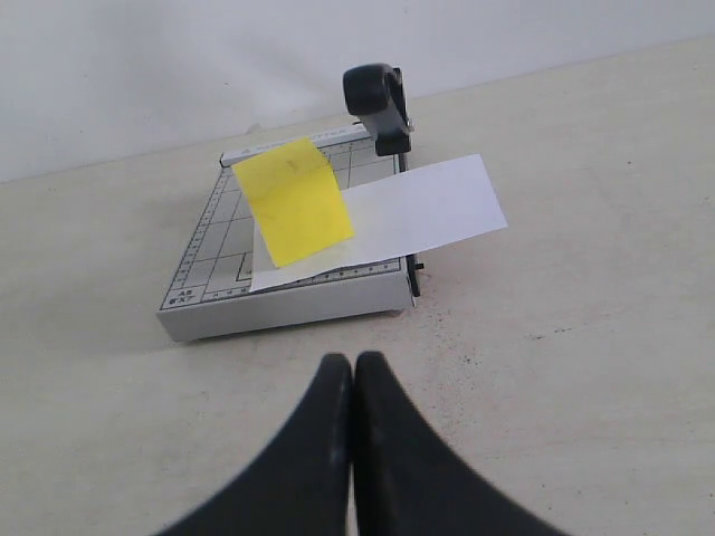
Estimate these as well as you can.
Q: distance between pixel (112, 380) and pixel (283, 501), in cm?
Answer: 38.0 centimeters.
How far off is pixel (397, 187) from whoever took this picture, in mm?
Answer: 435 millimeters.
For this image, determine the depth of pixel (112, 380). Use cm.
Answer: 40.0 centimeters.
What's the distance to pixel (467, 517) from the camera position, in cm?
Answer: 6.2 centimeters.
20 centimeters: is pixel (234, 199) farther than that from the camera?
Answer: Yes.
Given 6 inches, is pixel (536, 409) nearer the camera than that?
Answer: No.
